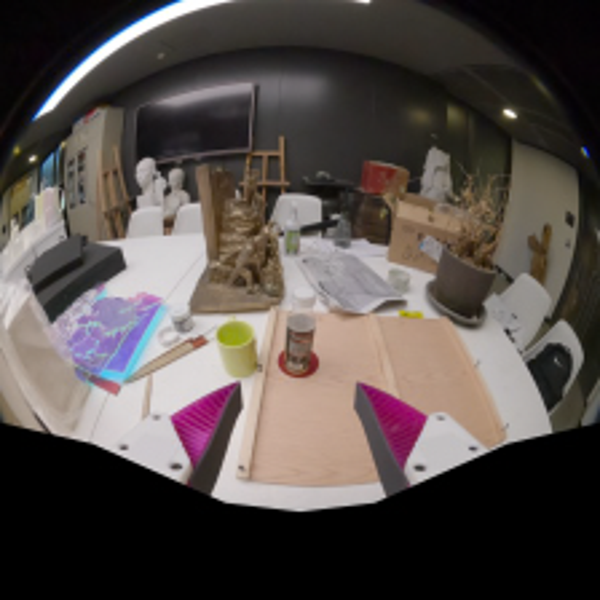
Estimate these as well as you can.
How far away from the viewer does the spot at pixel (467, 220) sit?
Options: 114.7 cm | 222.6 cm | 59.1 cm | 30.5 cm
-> 59.1 cm
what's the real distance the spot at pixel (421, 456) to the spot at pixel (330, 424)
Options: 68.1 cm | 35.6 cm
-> 35.6 cm
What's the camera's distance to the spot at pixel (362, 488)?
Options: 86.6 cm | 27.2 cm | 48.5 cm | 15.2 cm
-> 27.2 cm
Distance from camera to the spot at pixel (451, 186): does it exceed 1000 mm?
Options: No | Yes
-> Yes
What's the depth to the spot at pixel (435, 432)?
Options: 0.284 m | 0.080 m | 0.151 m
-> 0.080 m
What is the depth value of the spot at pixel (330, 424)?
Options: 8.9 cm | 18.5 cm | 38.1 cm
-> 38.1 cm
